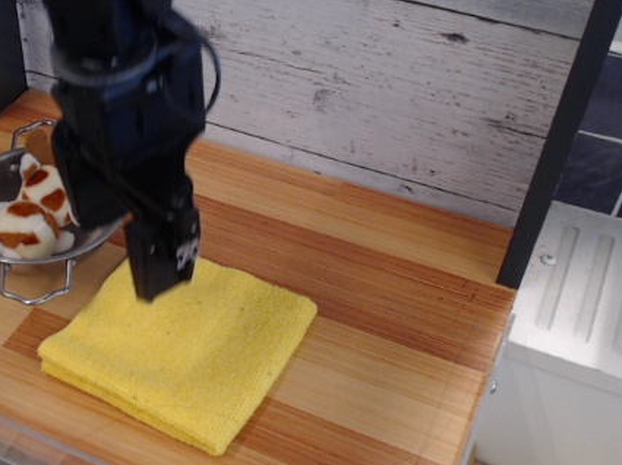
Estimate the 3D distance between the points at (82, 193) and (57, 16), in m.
0.11
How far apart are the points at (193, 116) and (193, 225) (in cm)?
4.4
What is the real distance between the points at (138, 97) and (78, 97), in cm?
2.5
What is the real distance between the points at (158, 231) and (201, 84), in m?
0.06
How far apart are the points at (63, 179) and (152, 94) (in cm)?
8.3
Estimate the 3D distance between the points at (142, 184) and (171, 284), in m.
0.06
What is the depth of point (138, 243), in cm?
35.4
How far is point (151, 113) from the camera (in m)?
0.34
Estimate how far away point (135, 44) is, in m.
0.32
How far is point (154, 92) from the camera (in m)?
0.34
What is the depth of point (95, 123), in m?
0.34
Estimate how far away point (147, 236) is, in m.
0.35
